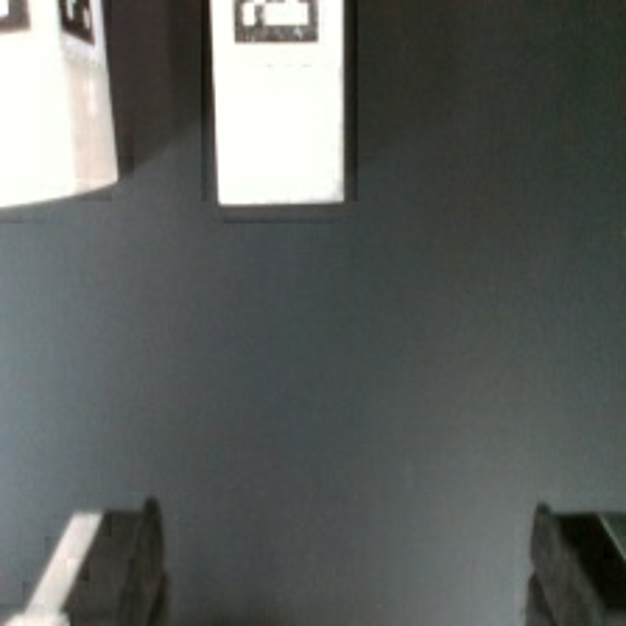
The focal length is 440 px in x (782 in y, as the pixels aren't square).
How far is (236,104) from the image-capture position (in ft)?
0.364

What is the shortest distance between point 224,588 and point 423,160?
0.105 m

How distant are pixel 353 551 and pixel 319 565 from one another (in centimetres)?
1.2

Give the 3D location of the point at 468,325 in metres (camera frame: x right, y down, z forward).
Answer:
(0.051, 0.003, 0.150)

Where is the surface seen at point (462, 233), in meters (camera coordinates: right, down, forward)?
(0.048, -0.014, 0.146)

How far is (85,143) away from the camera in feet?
0.376

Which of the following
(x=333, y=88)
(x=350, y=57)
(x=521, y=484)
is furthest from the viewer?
(x=521, y=484)

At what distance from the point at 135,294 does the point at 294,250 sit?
0.050m

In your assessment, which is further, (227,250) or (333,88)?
(227,250)

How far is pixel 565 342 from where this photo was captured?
15.4 centimetres

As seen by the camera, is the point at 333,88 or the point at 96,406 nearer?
the point at 333,88

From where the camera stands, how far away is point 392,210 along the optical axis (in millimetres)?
143

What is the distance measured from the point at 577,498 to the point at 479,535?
37 mm

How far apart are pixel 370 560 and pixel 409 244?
64mm

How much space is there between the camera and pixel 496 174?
0.145 metres

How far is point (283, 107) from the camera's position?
0.367 feet

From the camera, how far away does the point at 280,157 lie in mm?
113

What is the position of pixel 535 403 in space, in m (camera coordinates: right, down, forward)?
(0.076, 0.019, 0.156)

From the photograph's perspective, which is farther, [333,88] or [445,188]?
[445,188]

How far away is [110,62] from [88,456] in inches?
2.75

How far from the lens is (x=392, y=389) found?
0.493 feet

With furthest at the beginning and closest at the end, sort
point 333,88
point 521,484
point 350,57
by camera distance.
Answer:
point 521,484
point 350,57
point 333,88

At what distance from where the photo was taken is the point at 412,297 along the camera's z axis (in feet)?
0.483
